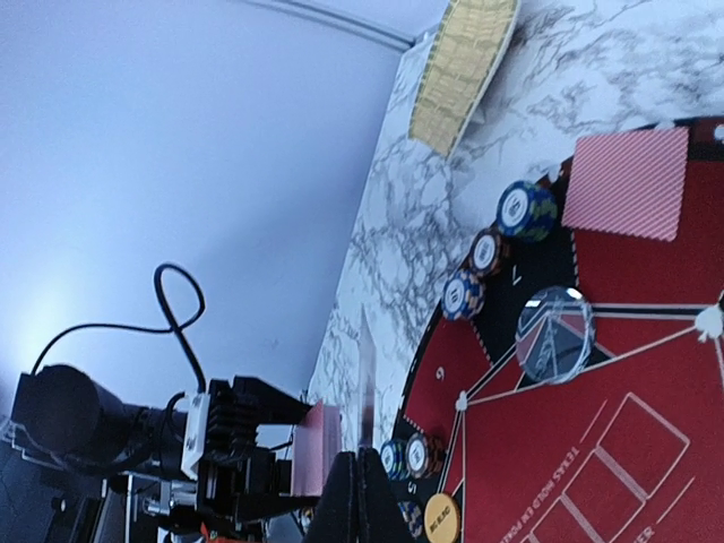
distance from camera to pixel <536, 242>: 255 millimetres
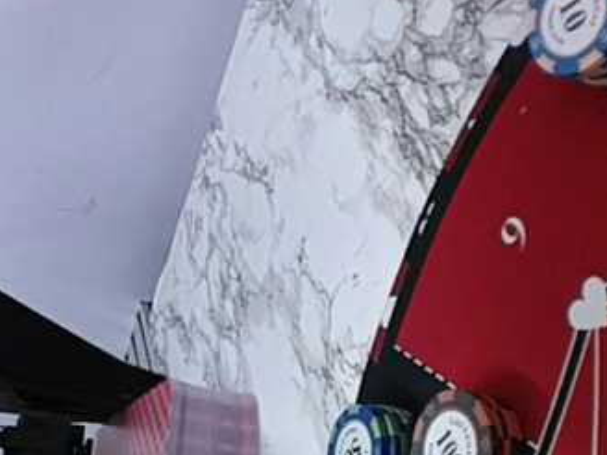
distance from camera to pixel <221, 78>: 596 millimetres
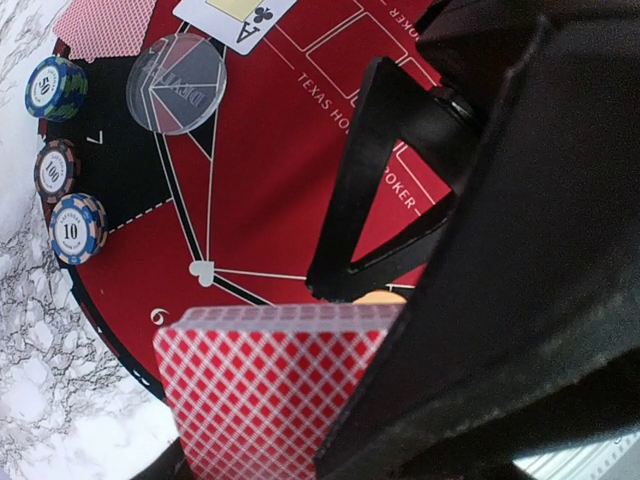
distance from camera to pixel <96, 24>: 157 millimetres
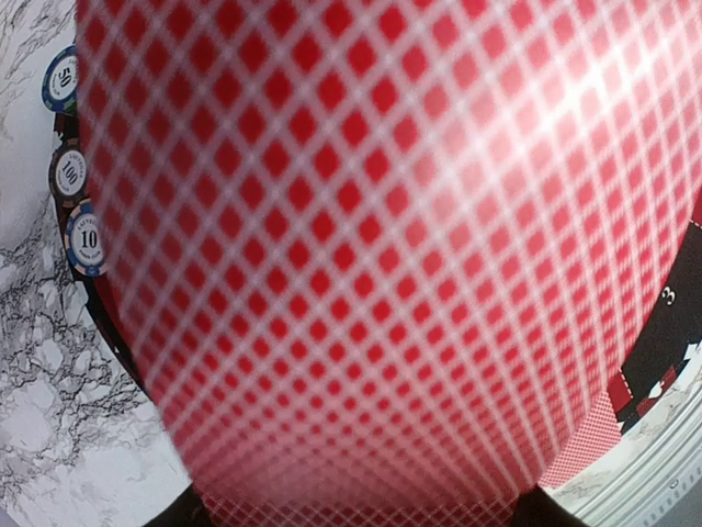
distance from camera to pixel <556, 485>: 208 millimetres
